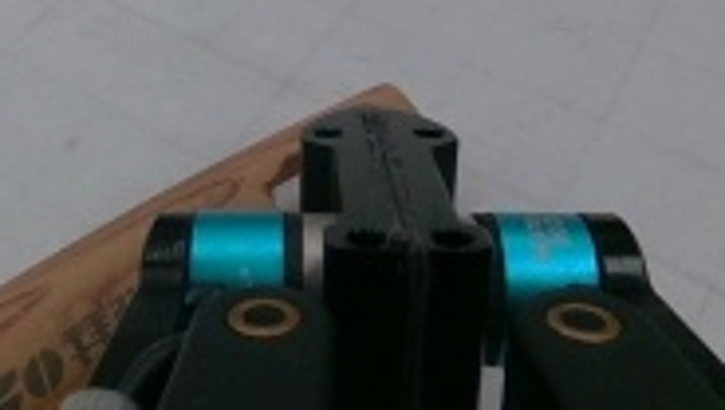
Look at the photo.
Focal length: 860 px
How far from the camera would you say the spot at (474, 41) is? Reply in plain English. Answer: From the lens, the spot at (474, 41) is about 152 millimetres away.
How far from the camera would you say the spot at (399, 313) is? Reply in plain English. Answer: From the lens, the spot at (399, 313) is about 77 millimetres away.
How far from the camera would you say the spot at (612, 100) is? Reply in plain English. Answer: From the lens, the spot at (612, 100) is about 146 millimetres away.
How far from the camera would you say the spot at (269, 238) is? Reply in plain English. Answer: From the lens, the spot at (269, 238) is about 81 millimetres away.
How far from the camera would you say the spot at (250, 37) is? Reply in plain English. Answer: From the lens, the spot at (250, 37) is about 150 millimetres away.
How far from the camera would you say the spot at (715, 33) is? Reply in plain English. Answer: From the lens, the spot at (715, 33) is about 155 millimetres away.
